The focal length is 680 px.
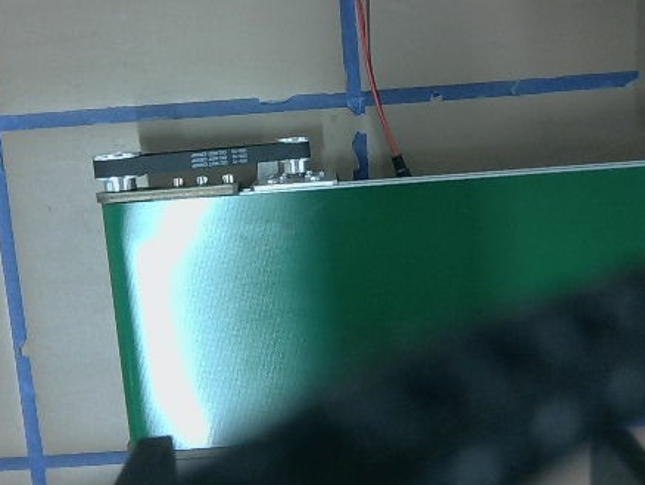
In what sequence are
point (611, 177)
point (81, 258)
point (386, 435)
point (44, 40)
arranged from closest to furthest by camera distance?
point (386, 435) → point (611, 177) → point (44, 40) → point (81, 258)

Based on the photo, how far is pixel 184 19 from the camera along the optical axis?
1.410 feet

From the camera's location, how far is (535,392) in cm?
13.9

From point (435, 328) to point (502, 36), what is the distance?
0.630ft

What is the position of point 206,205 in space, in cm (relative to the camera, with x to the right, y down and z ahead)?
(-6.5, -2.1, 38.4)

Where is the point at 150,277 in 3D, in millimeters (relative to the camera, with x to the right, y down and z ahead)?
(-98, 20, 393)

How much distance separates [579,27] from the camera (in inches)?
17.01

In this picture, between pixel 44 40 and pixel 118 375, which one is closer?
pixel 44 40

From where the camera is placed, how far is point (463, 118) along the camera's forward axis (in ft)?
1.45

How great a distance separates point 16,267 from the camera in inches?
18.22

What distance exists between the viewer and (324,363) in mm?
404

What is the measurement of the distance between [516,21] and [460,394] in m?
0.35

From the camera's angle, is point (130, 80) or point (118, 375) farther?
point (118, 375)

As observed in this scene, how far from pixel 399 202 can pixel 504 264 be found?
2.78 inches

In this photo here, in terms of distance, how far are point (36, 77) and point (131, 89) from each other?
6.2cm

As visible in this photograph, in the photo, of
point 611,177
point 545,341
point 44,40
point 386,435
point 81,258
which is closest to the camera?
point 386,435

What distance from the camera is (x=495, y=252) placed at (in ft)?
1.28

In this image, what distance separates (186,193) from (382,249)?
4.54 inches

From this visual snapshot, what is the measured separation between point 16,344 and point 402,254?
10.86 inches

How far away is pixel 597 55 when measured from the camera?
0.44 m

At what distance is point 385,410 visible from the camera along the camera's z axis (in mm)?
130

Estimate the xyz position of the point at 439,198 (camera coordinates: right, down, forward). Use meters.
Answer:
(0.066, -0.025, 0.384)

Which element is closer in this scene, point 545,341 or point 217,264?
point 545,341
